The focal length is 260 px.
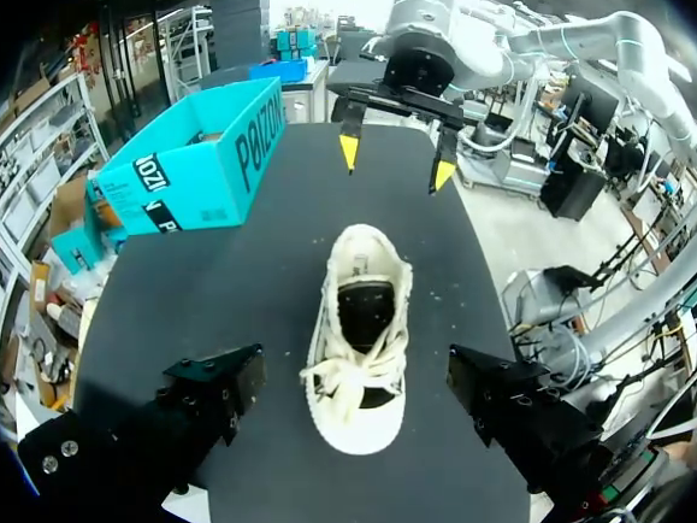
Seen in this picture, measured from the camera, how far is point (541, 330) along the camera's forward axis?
0.759m

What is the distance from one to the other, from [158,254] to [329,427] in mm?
373

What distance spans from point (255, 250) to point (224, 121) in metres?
0.487

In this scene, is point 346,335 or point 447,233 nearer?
point 346,335

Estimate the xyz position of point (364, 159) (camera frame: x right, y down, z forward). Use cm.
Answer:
(3.4, -22.4, 52.9)

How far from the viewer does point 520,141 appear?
153.0 centimetres

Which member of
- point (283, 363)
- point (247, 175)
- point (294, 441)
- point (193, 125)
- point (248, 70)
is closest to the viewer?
point (294, 441)

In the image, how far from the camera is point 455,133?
0.251 m

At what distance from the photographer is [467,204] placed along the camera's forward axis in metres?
1.666

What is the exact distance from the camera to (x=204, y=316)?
290 mm

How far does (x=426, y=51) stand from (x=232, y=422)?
0.303 m

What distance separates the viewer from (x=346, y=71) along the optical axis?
1.228 meters

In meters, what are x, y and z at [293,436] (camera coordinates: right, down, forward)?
(-0.059, 0.183, 0.216)

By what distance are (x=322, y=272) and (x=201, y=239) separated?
0.698 feet

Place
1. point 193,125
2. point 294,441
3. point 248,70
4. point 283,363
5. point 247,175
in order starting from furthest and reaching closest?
point 248,70
point 193,125
point 247,175
point 283,363
point 294,441

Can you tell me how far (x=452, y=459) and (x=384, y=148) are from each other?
61.6cm

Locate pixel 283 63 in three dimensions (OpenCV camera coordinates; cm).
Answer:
(-36.1, -107.4, 104.2)

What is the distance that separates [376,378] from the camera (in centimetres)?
20.4

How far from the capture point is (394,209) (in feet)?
1.416

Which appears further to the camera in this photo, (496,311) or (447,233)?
(447,233)

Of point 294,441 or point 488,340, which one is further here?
point 488,340

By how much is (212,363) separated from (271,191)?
41.6 centimetres

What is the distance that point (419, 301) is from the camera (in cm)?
32.4
